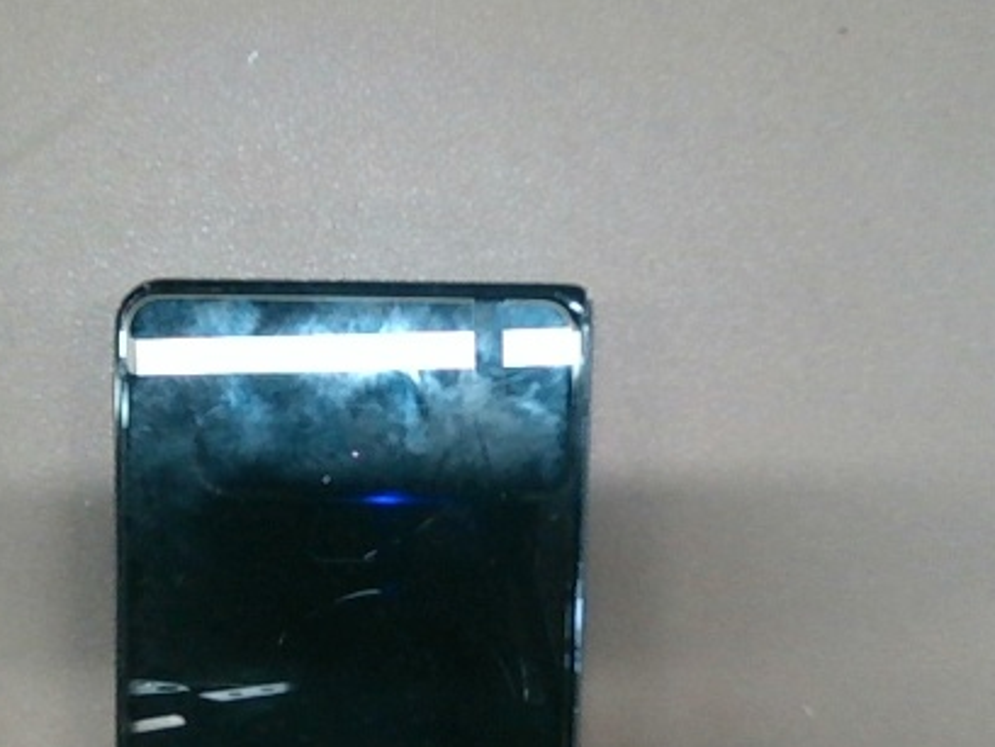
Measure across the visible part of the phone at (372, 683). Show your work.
Real size ≈ 6.9 cm
Endpoints: (117, 683), (575, 683)
Size in pixels = 575 - 117 = 458 px
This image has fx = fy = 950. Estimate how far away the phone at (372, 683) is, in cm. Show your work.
Depth = focal length × real size / size in pixels = 950 × 6.9 / 458 = 14.3 cm
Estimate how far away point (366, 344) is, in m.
0.136
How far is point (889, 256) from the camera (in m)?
0.146
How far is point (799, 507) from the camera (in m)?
0.149
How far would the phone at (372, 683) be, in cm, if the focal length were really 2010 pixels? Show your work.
Depth = focal length × real size / size in pixels = 2010 × 6.9 / 458 = 30.3 cm
